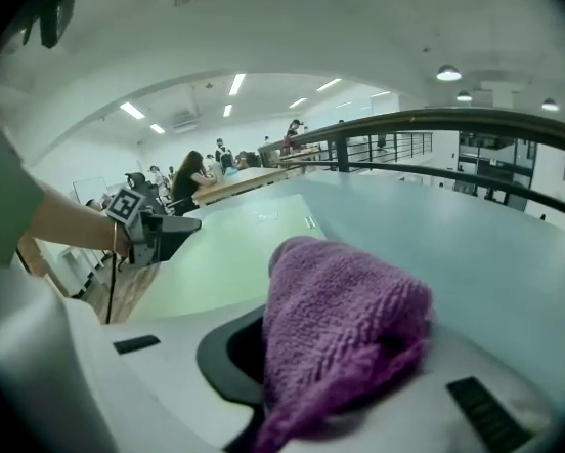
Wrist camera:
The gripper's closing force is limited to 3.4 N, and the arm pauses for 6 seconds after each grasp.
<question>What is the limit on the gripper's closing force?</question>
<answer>The closing force is limited to 3.4 N.</answer>
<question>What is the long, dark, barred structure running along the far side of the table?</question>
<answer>It is a railing.</answer>
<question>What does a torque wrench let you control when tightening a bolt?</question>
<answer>It lets you control how much turning force is applied to the bolt.</answer>
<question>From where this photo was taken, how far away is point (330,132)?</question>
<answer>~80 cm</answer>
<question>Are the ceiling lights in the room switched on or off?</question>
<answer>The ceiling lights are switched on.</answer>
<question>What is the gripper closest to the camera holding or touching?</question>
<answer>It is holding or touching a purple cloth.</answer>
